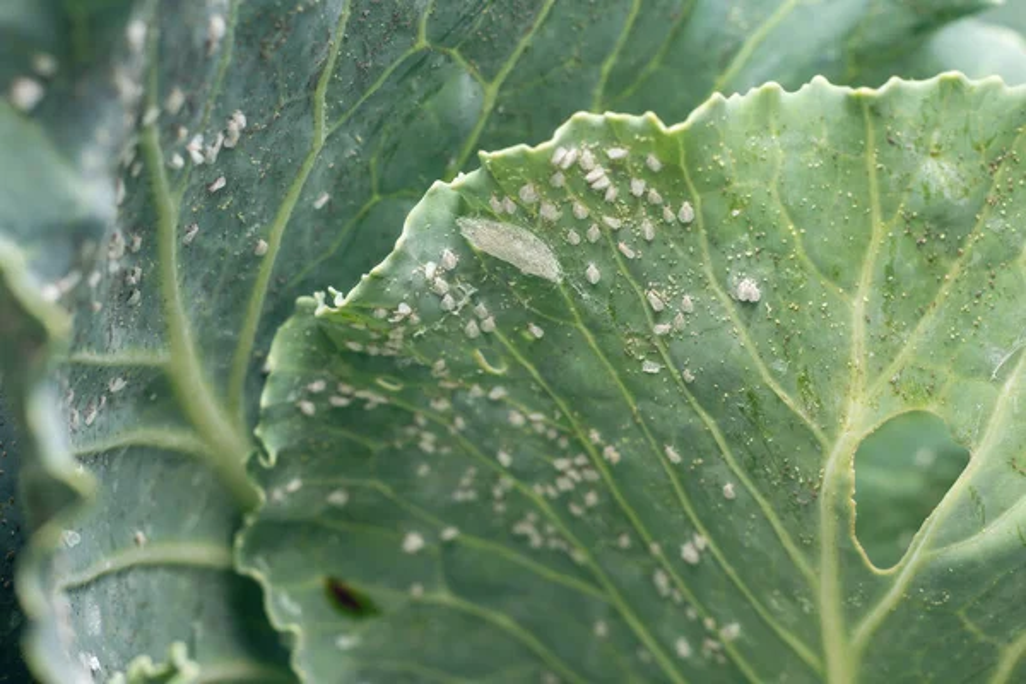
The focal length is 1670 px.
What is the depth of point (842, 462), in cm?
9.7
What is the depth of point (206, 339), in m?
0.105
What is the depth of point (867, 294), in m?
0.096
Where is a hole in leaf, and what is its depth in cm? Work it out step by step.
Location: (902, 481)
Edge pixels: (869, 558), (932, 414)
Apparent size = √((932 - 869)² + (558 - 414)²) = 157 px
True size ≈ 1.2 cm
Depth = focal length · true size / apparent size = 1670 · 1.2 / 157 = 12.8 cm
